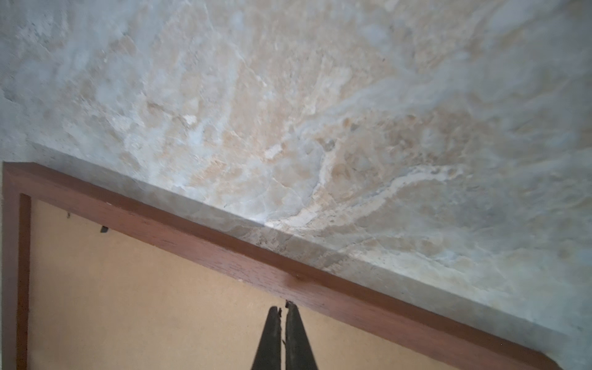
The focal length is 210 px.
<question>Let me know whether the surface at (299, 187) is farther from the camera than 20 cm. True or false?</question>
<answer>False.</answer>
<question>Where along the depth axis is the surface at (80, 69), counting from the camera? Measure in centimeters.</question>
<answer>13.0 cm.</answer>
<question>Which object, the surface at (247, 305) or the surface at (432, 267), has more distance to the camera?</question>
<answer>The surface at (247, 305).</answer>
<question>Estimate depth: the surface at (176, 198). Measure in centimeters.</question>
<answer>13.0 cm.</answer>
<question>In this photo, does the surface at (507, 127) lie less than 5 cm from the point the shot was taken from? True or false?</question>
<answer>False.</answer>
